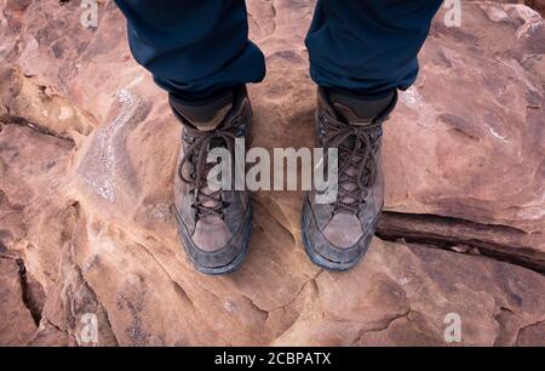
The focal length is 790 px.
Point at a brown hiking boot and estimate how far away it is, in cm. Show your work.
Location: (195, 198)
Edge pixels: (212, 98), (212, 273)
Size in pixels = 273 - 98 = 175 px
Real size ~ 25.0 cm
Depth = focal length * real size / size in pixels = 790 * 25.0 / 175 = 112.9 cm
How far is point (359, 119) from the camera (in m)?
1.07
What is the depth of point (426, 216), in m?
1.23
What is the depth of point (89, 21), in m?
1.54
